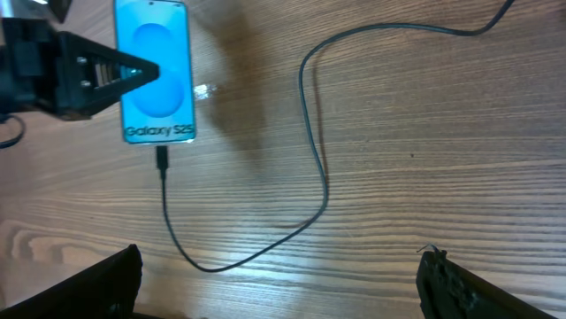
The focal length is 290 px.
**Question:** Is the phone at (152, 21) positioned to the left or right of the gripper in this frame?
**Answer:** The phone at (152, 21)? left.

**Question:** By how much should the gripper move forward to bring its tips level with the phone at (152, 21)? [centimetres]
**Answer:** Estimated 23.8 cm.

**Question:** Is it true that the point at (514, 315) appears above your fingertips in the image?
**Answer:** No.

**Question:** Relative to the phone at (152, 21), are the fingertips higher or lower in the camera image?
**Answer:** In the camera image, the fingertips appear lower than the phone at (152, 21).

